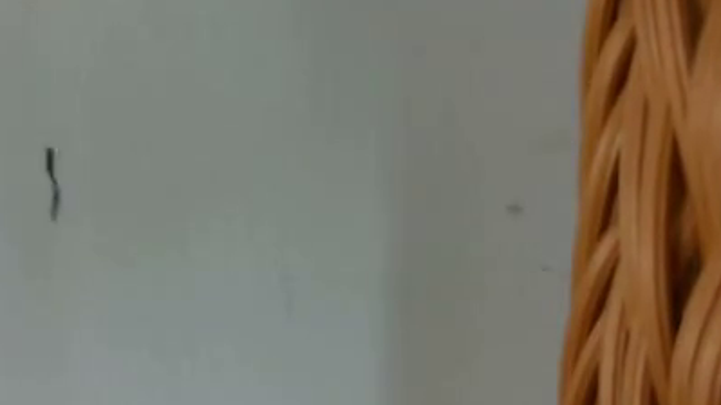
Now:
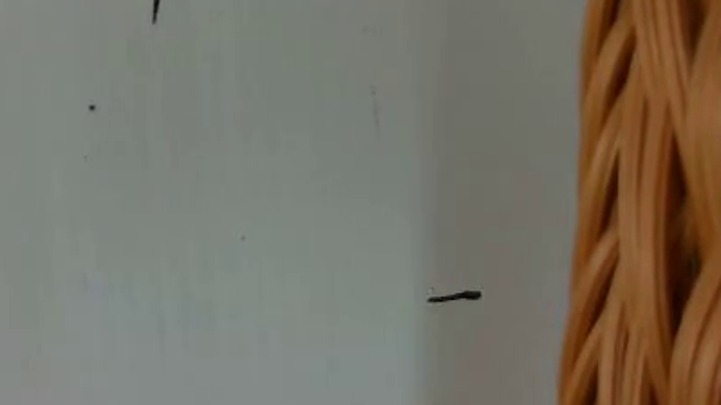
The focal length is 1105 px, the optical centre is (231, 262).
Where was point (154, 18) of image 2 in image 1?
[53, 213]
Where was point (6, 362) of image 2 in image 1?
out of view
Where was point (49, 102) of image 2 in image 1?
out of view
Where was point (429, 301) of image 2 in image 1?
out of view
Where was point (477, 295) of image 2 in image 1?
out of view
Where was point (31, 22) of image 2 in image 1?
out of view
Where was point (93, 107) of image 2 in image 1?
out of view
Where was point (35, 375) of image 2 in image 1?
out of view
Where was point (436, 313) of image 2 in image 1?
out of view
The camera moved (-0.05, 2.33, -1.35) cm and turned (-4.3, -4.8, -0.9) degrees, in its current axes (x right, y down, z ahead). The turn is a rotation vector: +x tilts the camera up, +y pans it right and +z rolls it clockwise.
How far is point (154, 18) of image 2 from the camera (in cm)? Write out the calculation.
Match in image 1: (53, 213)
Lens distortion: small
Corrected for the turn = (53, 213) rotated by (4.3, 4.8, 0.9) degrees = (148, 128)
Parallax in y = 128 - 18 = 110 px
Pixels from centre = 128 - 262 = -134 px
Depth = (focal length * move down - pixels from centre * move ahead) / parallax = (1105 * 2.33 - (-134) * (-1.35)) / 110 = (2574.65 - 180.9) / 110 = 2393.75 / 110 = 21.8 cm
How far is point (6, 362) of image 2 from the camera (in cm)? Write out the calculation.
Match in image 1: out of view, so can't triangulate
Estimated depth ~ 22.7 cm
